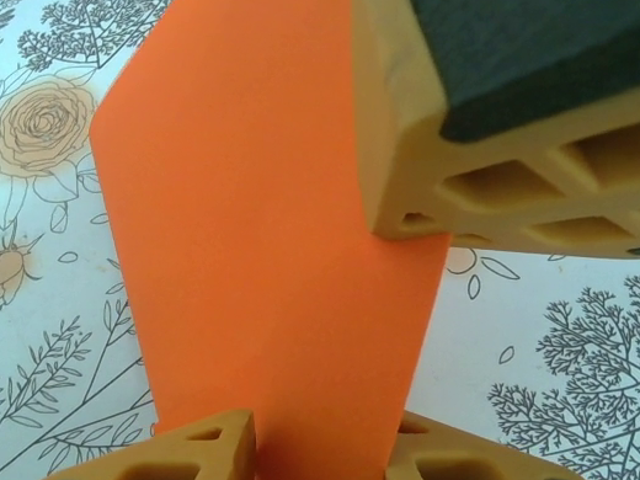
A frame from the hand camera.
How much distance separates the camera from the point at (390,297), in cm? 7.4 cm.
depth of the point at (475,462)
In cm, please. 7.1 cm.
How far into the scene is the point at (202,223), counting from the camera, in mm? 113 mm.
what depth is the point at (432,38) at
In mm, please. 41 mm.
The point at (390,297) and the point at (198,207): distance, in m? 0.059 m.
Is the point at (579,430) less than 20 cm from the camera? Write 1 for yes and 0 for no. 1
